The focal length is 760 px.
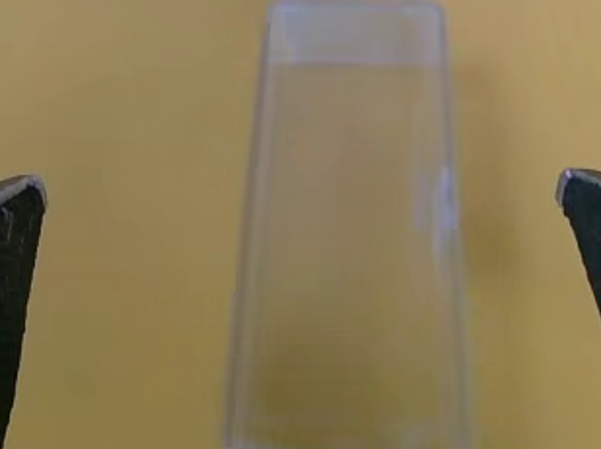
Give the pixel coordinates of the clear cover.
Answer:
(353, 255)

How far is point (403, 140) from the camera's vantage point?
0.167 meters

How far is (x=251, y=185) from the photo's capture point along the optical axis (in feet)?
0.528

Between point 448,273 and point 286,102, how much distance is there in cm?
5.3

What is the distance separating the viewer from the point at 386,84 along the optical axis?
17.4 cm

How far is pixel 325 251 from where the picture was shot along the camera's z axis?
0.154 meters

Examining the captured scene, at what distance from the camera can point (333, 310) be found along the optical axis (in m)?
0.147

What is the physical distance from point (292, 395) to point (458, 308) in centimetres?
3.4

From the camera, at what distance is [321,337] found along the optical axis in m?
0.143

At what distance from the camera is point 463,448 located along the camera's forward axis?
124 millimetres

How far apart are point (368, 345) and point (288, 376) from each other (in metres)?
0.015

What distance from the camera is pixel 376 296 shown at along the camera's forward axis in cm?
14.8

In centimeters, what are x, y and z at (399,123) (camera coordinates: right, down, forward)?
(2.2, -2.2, 16.9)

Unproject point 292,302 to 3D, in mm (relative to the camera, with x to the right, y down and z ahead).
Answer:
(-2, 14, 147)
